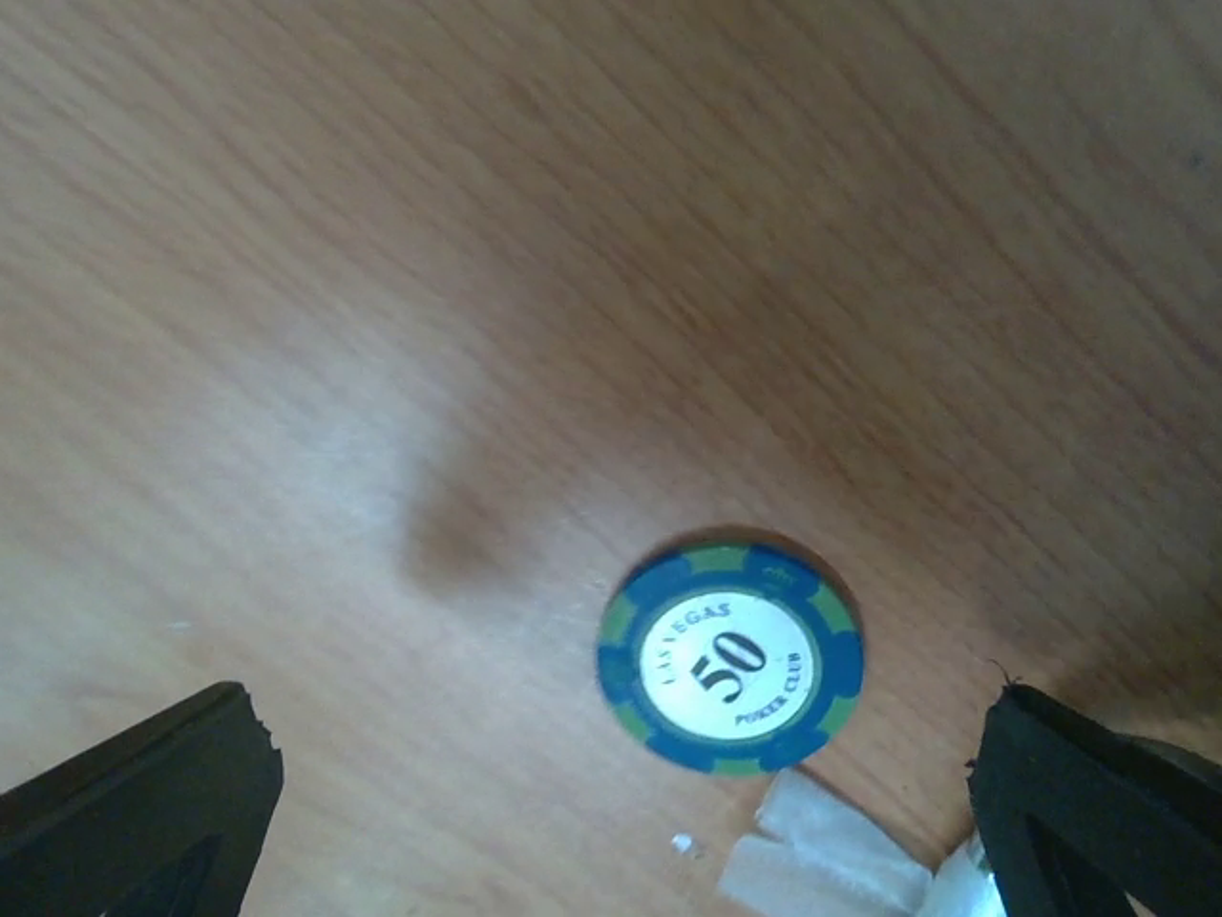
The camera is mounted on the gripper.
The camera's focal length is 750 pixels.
The real-world width of the blue chip is close to 0.04 m.
